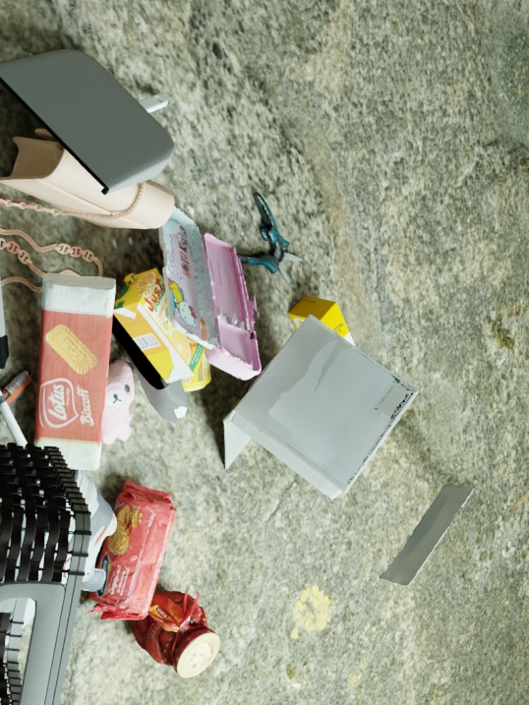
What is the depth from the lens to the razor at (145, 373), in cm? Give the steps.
Edge pixels: (112, 319), (182, 417)
True size across the view: about 14.3 cm
Apparent size = sqrt((182 - 112)^2 + (417 - 319)^2) = 120 px
Focal length: about 900 px
Distance from the camera = focal length * true size / apparent size = 900 * 14.3 / 120 = 107.2 cm
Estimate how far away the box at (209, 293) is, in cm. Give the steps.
Edge pixels: (181, 210), (220, 370)
True size across the view: about 19.2 cm
Apparent size = sqrt((220 - 181)^2 + (370 - 210)^2) = 165 px
Distance from the camera = focal length * true size / apparent size = 900 * 19.2 / 165 = 104.7 cm
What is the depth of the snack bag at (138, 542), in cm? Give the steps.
Edge pixels: (150, 488), (114, 620)
True size across the view: about 16.9 cm
Apparent size = sqrt((150 - 114)^2 + (620 - 488)^2) = 137 px
Distance from the camera = focal length * true size / apparent size = 900 * 16.9 / 137 = 111.0 cm
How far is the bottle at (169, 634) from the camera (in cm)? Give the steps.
Edge pixels: (152, 600), (213, 661)
True size across the view: about 11.2 cm
Apparent size = sqrt((213 - 152)^2 + (661 - 600)^2) = 86 px
Distance from the camera = focal length * true size / apparent size = 900 * 11.2 / 86 = 117.2 cm
